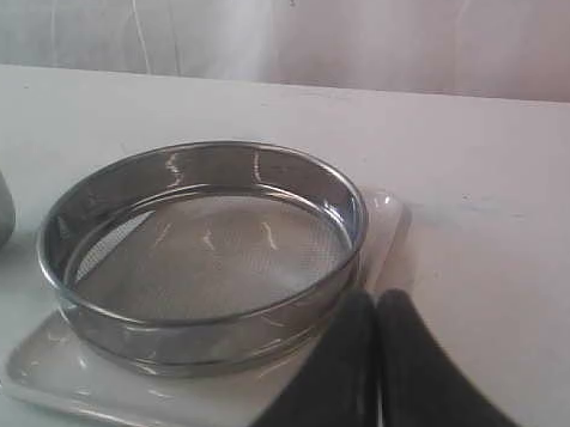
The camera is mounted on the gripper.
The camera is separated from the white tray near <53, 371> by 33.7 centimeters.
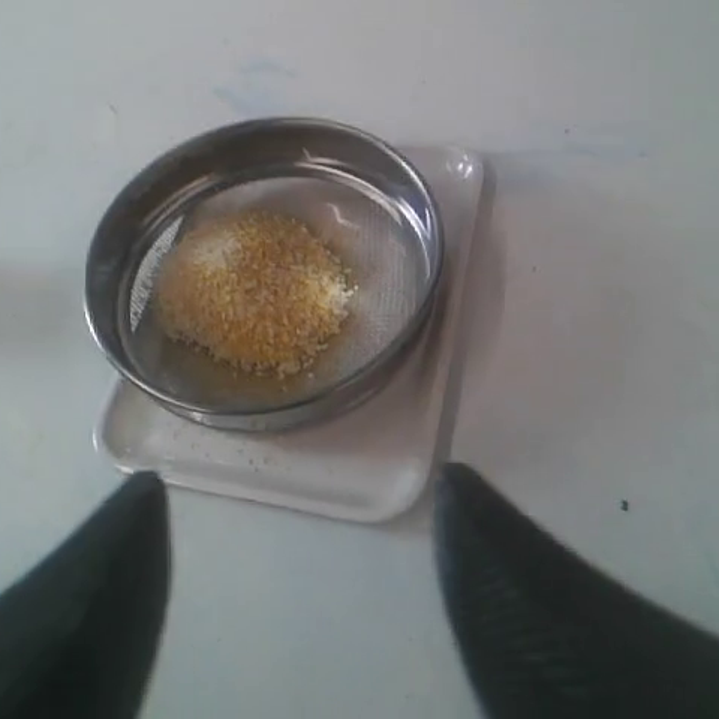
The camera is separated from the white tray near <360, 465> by 38.5 centimeters.
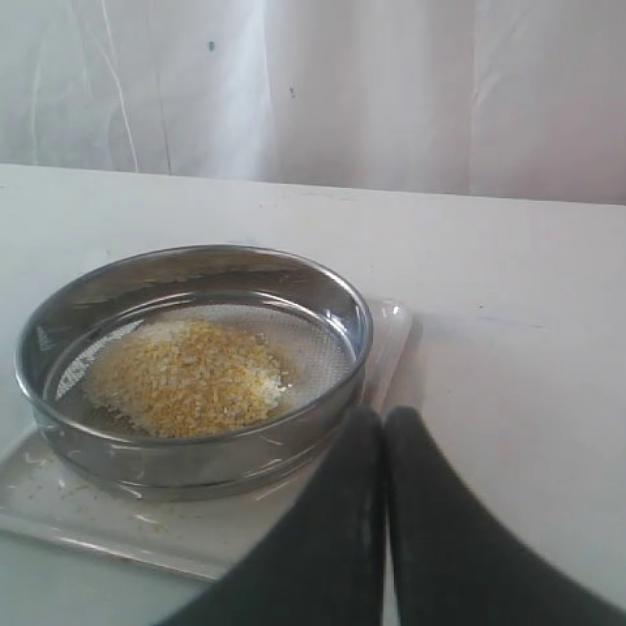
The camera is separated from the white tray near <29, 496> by 33.7 centimeters.
